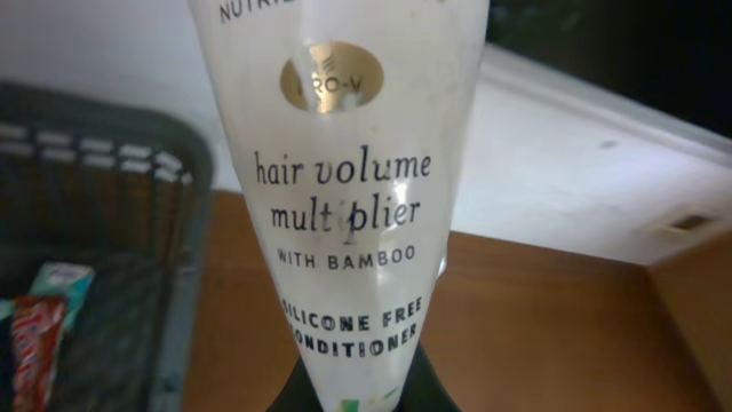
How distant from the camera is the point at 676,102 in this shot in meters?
0.648

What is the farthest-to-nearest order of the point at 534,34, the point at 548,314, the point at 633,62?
the point at 548,314, the point at 633,62, the point at 534,34

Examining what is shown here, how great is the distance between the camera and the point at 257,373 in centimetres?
53.8

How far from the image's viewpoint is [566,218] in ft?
2.780

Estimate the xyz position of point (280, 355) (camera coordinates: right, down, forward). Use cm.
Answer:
(-13.2, 22.6, 56.4)

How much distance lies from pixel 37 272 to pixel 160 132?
0.924 ft

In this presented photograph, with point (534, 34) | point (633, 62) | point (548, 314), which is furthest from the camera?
point (548, 314)

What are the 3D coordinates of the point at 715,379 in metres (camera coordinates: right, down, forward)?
(0.863, 0.427, 0.915)

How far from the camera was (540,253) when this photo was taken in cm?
93.9

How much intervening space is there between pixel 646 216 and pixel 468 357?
0.565m

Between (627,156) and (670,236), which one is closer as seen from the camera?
(627,156)

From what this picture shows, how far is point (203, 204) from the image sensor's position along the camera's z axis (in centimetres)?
34.0

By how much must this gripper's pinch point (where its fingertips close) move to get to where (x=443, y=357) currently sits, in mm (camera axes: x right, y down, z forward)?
(138, 238, 574)

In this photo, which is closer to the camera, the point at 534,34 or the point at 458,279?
the point at 534,34

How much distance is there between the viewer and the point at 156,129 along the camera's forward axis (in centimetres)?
36.3

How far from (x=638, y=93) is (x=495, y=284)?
450 millimetres

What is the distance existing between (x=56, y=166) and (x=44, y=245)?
16.7cm

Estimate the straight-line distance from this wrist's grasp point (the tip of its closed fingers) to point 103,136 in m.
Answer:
0.384

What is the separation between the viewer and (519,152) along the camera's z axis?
0.653m

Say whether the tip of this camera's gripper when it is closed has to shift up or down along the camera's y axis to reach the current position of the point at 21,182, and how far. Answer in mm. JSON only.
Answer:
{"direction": "up", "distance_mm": 60}

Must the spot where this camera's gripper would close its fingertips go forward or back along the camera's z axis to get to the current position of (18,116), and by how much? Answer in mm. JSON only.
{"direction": "forward", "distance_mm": 240}

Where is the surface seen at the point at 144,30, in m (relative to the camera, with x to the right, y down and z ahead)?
(-0.261, -0.207, 0.432)

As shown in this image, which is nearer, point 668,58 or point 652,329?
point 668,58

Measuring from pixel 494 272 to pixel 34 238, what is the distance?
812 millimetres

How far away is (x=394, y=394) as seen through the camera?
0.062 m

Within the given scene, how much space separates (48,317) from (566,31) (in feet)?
2.592

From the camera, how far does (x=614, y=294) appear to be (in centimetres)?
96.6
